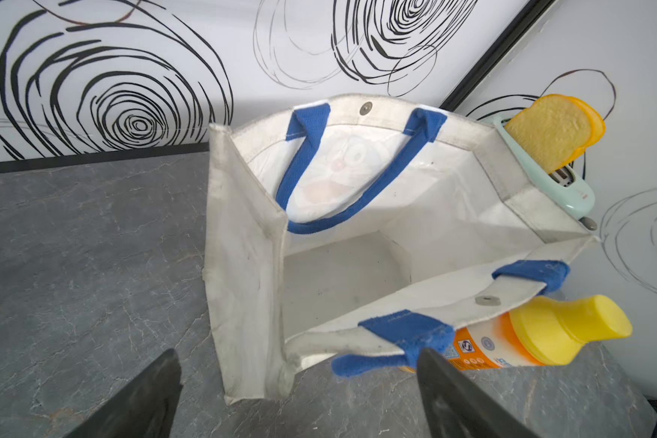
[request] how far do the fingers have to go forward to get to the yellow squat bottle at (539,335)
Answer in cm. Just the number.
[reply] 7.8
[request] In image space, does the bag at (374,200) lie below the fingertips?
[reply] no
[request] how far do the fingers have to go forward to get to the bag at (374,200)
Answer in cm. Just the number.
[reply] 26.9
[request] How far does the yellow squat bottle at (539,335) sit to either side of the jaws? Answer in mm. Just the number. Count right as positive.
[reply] 195
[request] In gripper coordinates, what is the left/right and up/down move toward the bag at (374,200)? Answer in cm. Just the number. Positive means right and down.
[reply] (10.9, 5.7)
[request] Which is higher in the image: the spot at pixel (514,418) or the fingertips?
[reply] the fingertips
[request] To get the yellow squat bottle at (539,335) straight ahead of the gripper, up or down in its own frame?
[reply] down
